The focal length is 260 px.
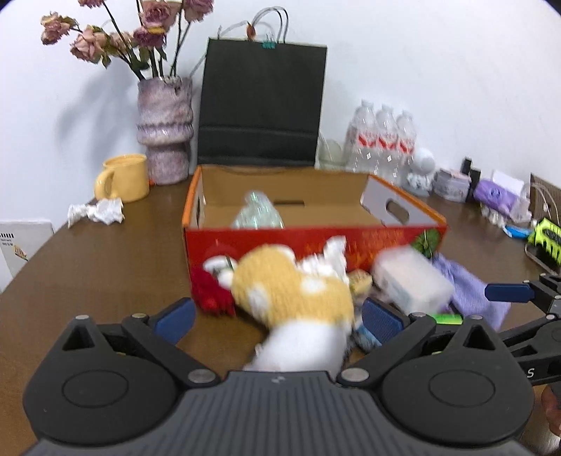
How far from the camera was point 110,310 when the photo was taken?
21.6 centimetres

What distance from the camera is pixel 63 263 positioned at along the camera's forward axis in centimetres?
26.4

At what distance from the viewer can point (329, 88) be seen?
1.911ft

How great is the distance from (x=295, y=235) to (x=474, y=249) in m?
0.392

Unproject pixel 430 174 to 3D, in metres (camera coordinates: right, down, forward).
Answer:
(0.442, -0.180, 0.662)

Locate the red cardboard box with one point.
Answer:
(315, 241)

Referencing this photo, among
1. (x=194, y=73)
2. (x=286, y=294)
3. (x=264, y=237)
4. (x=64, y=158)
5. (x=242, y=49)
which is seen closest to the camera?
(x=286, y=294)

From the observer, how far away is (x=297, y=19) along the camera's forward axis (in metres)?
0.480

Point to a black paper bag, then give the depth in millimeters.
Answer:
(263, 105), 491 millimeters

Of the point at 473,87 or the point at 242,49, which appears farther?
the point at 473,87

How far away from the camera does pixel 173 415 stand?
43 mm

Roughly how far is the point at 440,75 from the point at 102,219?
0.922 meters

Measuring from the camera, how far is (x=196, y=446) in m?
0.036

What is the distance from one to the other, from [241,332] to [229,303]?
32 millimetres

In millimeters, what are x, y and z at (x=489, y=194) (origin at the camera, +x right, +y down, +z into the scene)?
(590, -115, 552)

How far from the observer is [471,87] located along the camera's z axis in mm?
580

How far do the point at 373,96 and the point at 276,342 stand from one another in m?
0.673

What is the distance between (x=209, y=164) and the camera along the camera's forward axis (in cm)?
53.0

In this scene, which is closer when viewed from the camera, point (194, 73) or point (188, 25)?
point (188, 25)

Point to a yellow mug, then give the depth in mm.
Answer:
(124, 177), 424 mm
